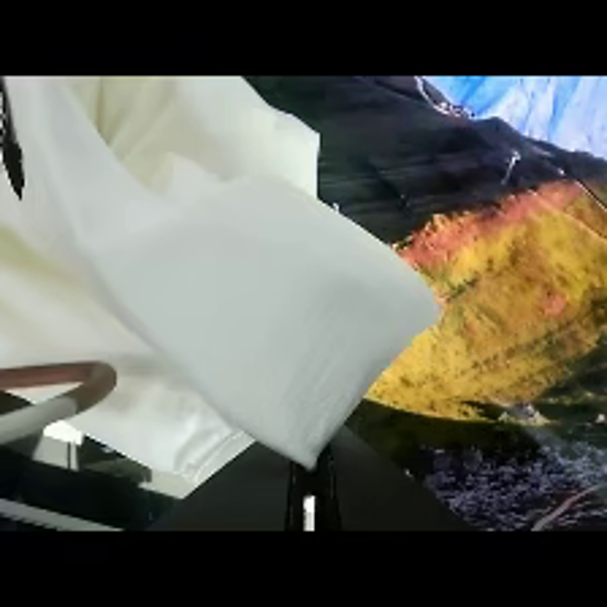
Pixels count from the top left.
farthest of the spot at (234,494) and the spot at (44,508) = spot at (44,508)
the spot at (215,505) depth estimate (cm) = 11.6
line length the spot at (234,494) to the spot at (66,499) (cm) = 38.3
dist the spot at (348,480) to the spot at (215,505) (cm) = 3.0
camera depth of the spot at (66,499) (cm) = 46.2
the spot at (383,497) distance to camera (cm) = 12.0
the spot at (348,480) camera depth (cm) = 12.9
